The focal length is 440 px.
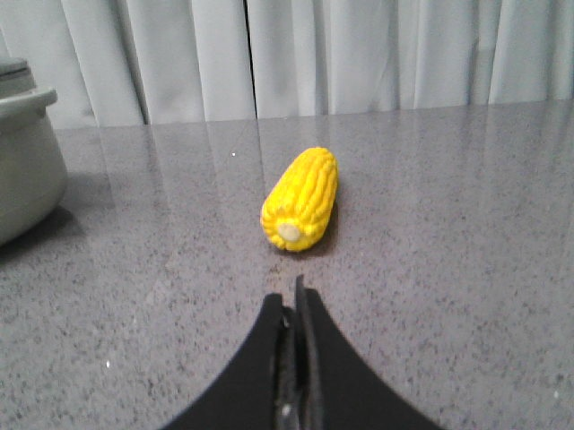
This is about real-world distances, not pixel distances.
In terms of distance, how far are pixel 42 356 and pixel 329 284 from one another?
6.96 inches

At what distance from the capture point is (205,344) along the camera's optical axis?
0.252 m

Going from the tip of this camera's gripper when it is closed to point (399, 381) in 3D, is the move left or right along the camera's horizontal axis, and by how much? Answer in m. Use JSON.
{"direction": "right", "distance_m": 0.054}

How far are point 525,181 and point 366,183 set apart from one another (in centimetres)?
15.0

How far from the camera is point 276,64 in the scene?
2.392ft

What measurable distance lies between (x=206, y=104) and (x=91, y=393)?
23.79 inches

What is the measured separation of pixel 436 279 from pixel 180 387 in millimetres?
172

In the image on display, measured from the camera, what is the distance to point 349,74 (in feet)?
2.386

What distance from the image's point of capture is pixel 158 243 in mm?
370

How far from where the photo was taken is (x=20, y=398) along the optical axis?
227 millimetres

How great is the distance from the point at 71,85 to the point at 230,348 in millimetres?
674

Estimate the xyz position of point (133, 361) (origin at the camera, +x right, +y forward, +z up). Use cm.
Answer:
(-8.3, 24.4, -8.6)

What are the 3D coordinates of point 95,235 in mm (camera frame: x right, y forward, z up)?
(-167, 393, -27)

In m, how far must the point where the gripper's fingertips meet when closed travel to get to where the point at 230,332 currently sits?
0.154

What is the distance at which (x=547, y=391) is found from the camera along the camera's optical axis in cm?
20.7

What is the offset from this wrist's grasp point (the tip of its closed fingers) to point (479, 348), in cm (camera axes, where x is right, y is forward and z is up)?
(10.0, 11.8, -4.4)

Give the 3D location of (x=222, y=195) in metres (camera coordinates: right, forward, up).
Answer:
(-0.063, 0.456, 0.009)

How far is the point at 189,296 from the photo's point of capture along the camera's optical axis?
29.6 centimetres

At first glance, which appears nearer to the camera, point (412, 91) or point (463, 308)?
point (463, 308)

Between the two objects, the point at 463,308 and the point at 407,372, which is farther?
the point at 463,308

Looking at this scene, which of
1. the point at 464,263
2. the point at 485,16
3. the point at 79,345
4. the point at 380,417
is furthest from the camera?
the point at 485,16

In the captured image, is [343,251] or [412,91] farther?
[412,91]

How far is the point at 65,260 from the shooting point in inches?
14.00

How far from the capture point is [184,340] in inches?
10.10

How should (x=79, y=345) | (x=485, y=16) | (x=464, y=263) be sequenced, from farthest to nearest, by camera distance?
(x=485, y=16) > (x=464, y=263) > (x=79, y=345)

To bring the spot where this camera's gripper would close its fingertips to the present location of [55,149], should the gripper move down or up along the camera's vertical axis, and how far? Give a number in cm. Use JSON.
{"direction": "up", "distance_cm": 8.3}

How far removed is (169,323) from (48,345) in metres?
0.069
